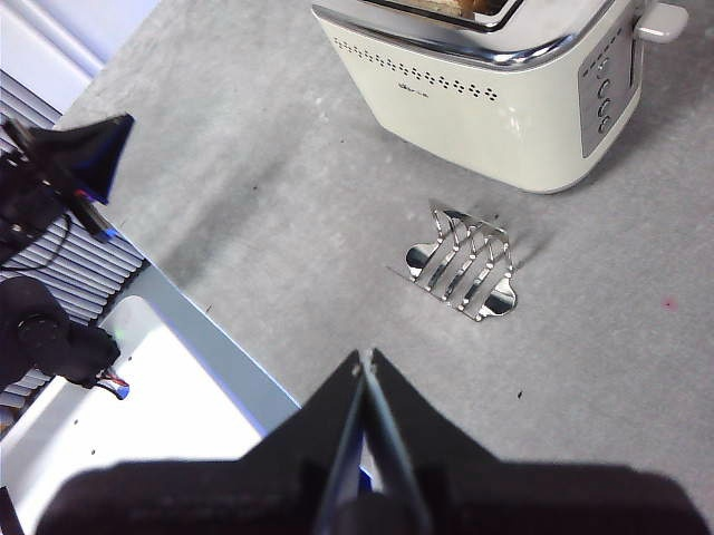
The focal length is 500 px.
Input: Estimate the sideways and vertical offset of the toaster at (519, 89) from the gripper's line of sight. (in mm) Count right and up as positive.
Output: [+100, +60]
Input: Question for the scene: gripper goes 120 mm ahead in its facing direction — is the button at (604, 67) still beyond it? Write 1 for yes and 0 for no.
Output: 1
Input: How far forward is the toaster at (519, 89), measured from the fingertips along where the gripper points? (in mm)
Output: 247
Input: how far left or right do the fingers have to go to be in line with the button at (604, 67)
(in mm) Positive means right.
Output: +162
